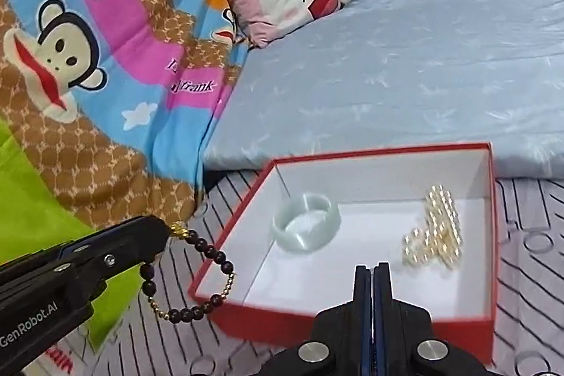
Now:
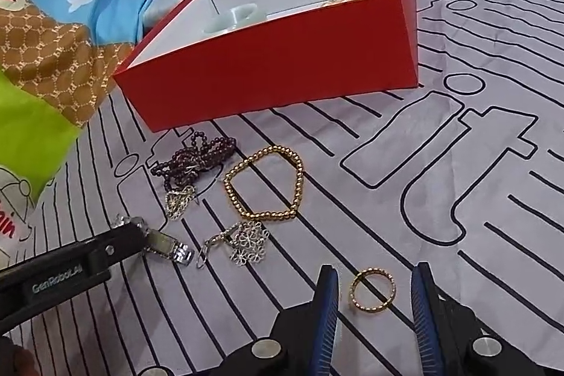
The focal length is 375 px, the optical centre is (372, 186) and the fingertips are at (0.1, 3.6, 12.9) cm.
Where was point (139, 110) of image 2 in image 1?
[215, 322]
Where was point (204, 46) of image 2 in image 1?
[284, 316]
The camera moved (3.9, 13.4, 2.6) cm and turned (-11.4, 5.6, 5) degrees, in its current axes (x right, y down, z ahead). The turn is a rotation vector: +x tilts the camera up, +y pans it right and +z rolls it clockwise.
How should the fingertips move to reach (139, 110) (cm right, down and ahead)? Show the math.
Same point in image 1: (215, 322)
Lens distortion: too large to triangulate
Estimated depth ≈ 26.1 cm
Right of the camera ≈ -19.2 cm
Down from the camera ≈ -6.2 cm
Offset = (right, down, depth) - fingertips = (-19.2, -6.2, 26.1) - (0.1, 3.6, 12.9) = (-19.3, -9.8, 13.2) cm
Would the fingertips close on that exact spot? no
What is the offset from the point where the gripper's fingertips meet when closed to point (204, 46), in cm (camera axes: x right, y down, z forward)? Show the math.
Same point in image 1: (284, 316)
Lens distortion: too large to triangulate
Estimated depth ≈ 21.0 cm
Right of the camera ≈ -10.7 cm
Down from the camera ≈ -8.9 cm
Offset = (right, down, depth) - fingertips = (-10.7, -8.9, 21.0) - (0.1, 3.6, 12.9) = (-10.8, -12.5, 8.1) cm
Would the fingertips close on that exact spot? no
